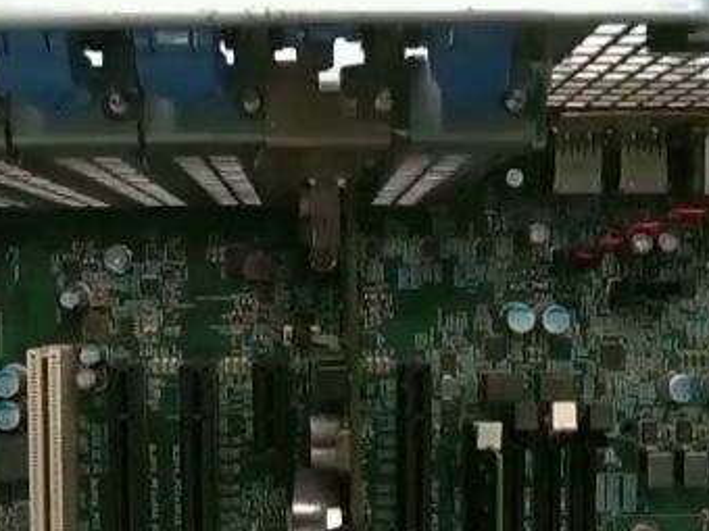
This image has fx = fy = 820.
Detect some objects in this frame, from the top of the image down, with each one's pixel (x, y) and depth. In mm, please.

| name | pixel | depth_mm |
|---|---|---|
| blue plastic clip | [472, 67] | 116 |
| blue plastic clip | [186, 67] | 116 |
| blue silver capacitor | [520, 317] | 228 |
| blue silver capacitor | [557, 319] | 229 |

